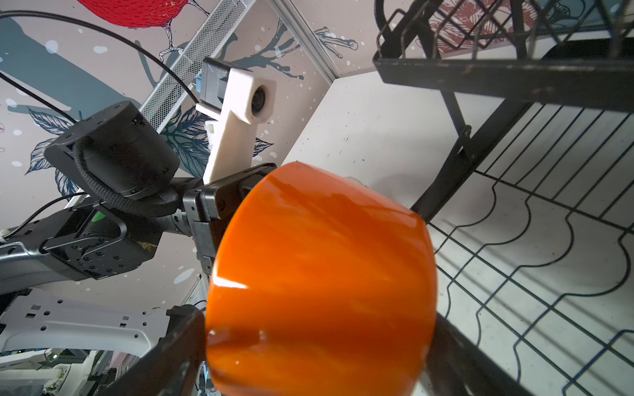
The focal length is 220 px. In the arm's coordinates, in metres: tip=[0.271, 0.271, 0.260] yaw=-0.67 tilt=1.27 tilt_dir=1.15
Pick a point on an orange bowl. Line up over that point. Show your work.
Orange bowl: at (322, 300)
Where the gripper would land: (313, 321)
Error right in the image ≈ 0.019 m
Error up in the image ≈ 0.000 m
Image right, in the arm's axes = (cos(yaw), sin(yaw)) = (cos(-0.67), sin(-0.67)) = (0.784, -0.621)
Image up, in the arm's axes = (-sin(yaw), cos(yaw)) = (0.621, 0.784)
Move = error right * image right + error up * image up = 0.019 * (0.784, -0.621) + 0.000 * (0.621, 0.784) = (0.015, -0.012) m
Goal = tip + move = (0.271, 0.271) + (0.015, -0.012) = (0.286, 0.259) m
Length of the move = sqrt(0.015^2 + (-0.012)^2) = 0.019 m
Lined up to begin with (within 0.02 m)? 0.019 < 0.02, so yes
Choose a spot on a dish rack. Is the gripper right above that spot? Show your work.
Dish rack: at (525, 207)
Where the gripper would land: (313, 321)
Error right in the image ≈ 0.131 m
Error up in the image ≈ 0.126 m
Image right, in the arm's axes = (cos(yaw), sin(yaw)) = (cos(-0.67), sin(-0.67)) = (0.784, -0.621)
Image up, in the arm's axes = (-sin(yaw), cos(yaw)) = (0.621, 0.784)
Move = error right * image right + error up * image up = 0.131 * (0.784, -0.621) + 0.126 * (0.621, 0.784) = (0.181, 0.017) m
Goal = tip + move = (0.271, 0.271) + (0.181, 0.017) = (0.452, 0.288) m
Length of the move = sqrt(0.181^2 + 0.017^2) = 0.182 m
Lined up (within 0.02 m)? 0.182 >= 0.02, so no
